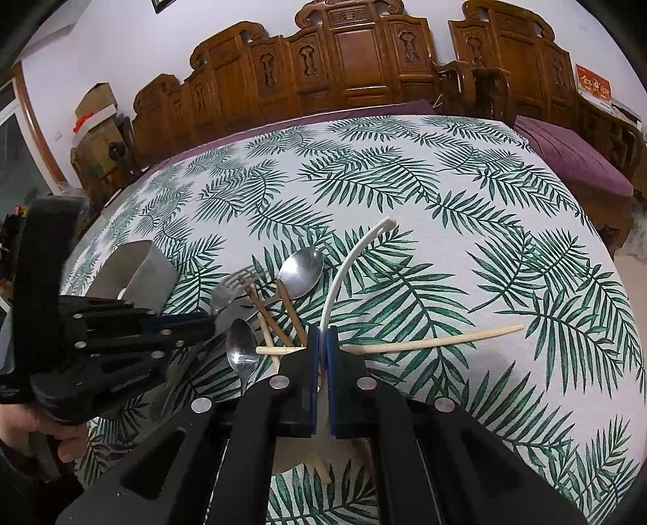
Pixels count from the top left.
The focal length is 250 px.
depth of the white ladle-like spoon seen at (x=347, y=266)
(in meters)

It's about 0.161 meters away.

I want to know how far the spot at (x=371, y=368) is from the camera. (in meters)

That's 0.153 meters.

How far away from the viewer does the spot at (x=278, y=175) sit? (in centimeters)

It's 37.1 centimeters away.

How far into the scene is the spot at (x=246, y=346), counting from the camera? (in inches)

Around 7.2 inches.

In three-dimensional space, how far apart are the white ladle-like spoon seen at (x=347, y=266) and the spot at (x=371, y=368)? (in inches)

Somewhere around 2.7 inches.

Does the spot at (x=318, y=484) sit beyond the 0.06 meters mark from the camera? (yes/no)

Yes.

